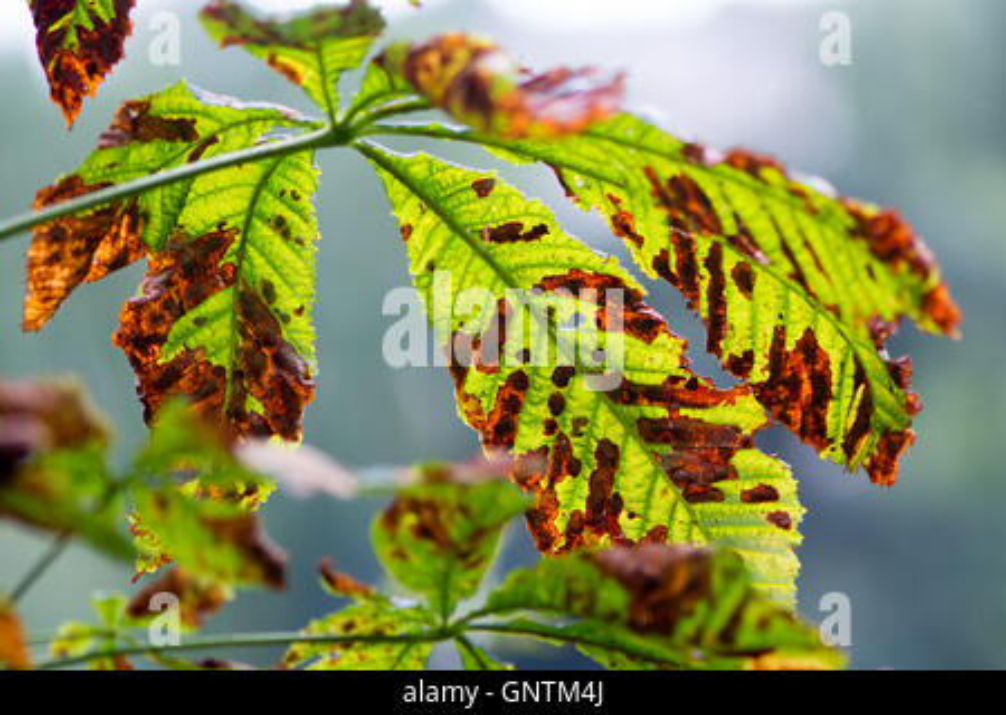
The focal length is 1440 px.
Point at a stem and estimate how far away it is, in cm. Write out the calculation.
Location: (247, 644)
Endpoints: (36, 666), (448, 631)
Apparent size = √((448 − 36)² + (666 − 631)²) = 413 px
Real size ≈ 11.0 cm
Depth = focal length × real size ÷ apparent size = 1440 × 11.0 ÷ 413 = 38.4 cm
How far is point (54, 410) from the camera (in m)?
0.317
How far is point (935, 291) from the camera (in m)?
0.412
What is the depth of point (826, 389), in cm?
55.6
